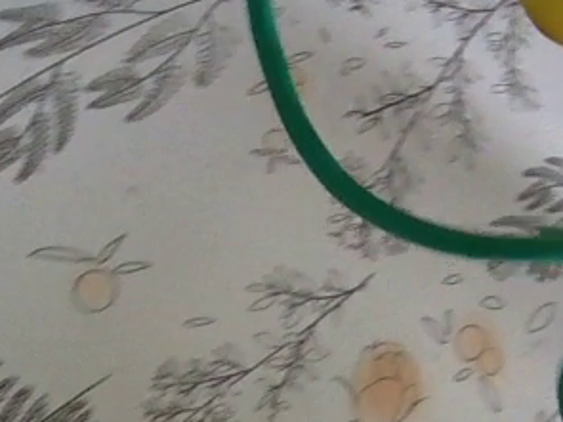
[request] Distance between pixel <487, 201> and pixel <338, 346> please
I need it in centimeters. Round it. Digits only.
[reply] 6
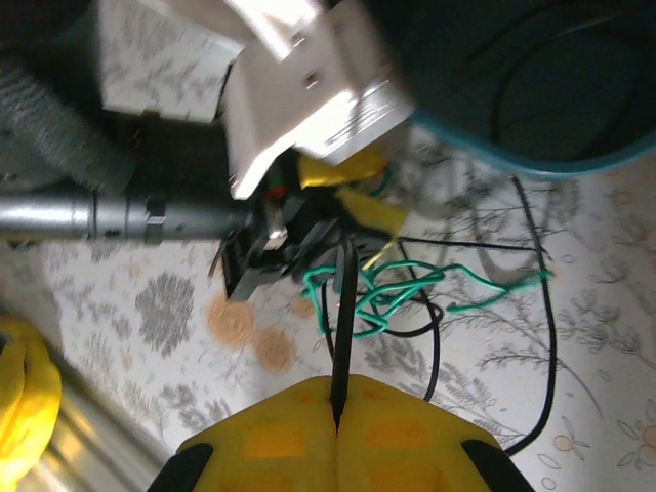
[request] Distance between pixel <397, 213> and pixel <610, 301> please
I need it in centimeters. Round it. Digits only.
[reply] 12
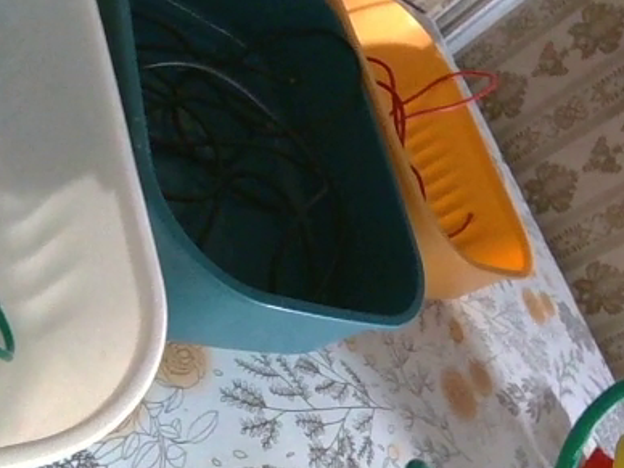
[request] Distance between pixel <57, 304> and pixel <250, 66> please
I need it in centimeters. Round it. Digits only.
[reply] 24
